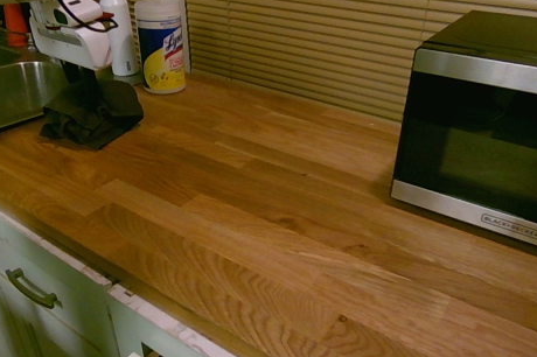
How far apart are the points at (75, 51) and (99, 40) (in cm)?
6.0
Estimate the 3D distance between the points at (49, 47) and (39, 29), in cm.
3.7
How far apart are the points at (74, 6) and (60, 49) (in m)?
0.109
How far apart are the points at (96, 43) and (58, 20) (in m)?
0.067
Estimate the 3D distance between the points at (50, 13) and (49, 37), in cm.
9.3
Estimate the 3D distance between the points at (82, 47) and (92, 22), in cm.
4.4
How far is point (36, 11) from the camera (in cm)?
76.6
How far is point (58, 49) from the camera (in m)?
0.836
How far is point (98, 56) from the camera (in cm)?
77.9
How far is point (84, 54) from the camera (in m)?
0.785
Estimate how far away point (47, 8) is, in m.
0.752
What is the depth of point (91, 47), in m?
0.766
